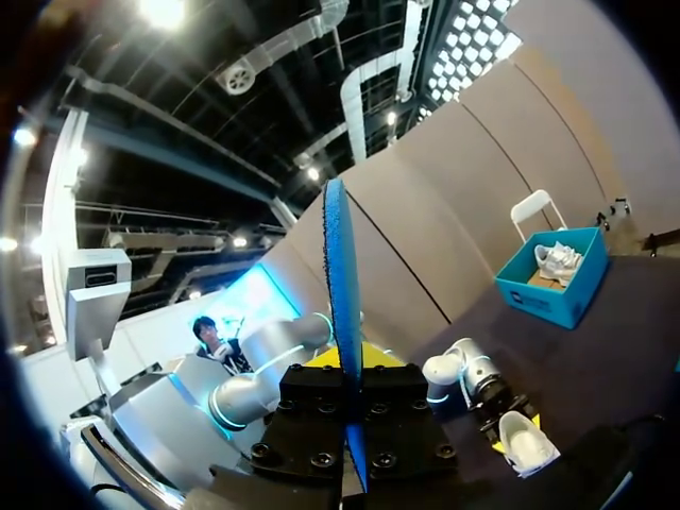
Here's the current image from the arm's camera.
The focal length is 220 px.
Query: From where the camera stands, is the surface at (475, 295) or the surface at (302, 203) closer?
Result: surface at (475, 295)
Query: How far away does the surface at (385, 72) sit from the point where this was shot? (Unit: feet) Number only.
Result: 12.9
Query: From where the camera sits, does the surface at (485, 191) lie nearer than the surface at (214, 123)? Yes or no?
Result: yes
Query: For the surface at (275, 183) and the surface at (164, 233), whose distance to the camera is larger?
Result: surface at (275, 183)
Query: how far away is the surface at (385, 72) from the surface at (214, 123)
(Unit: feet) Number only.
Result: 13.1
Query: What's the length of the vector from the surface at (302, 203) to the surface at (475, 295)? (Unit: feet) Number only.
Result: 18.4
